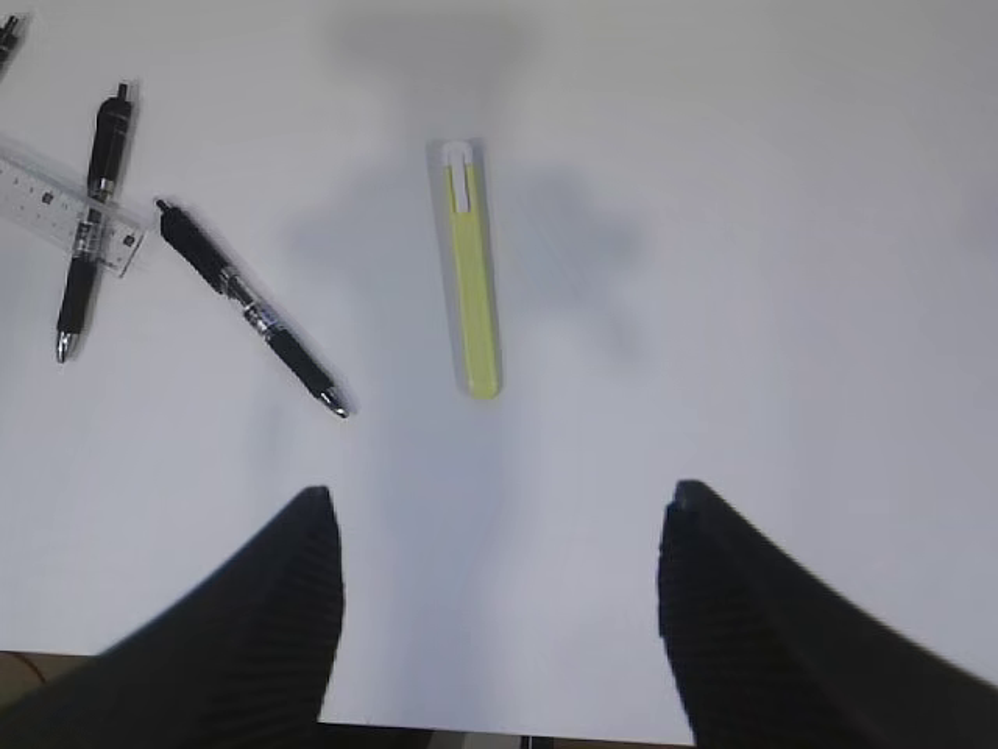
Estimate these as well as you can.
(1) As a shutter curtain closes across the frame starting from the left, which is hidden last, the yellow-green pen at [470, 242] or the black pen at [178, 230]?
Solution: The yellow-green pen.
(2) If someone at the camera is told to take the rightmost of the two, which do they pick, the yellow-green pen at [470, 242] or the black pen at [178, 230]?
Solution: The yellow-green pen.
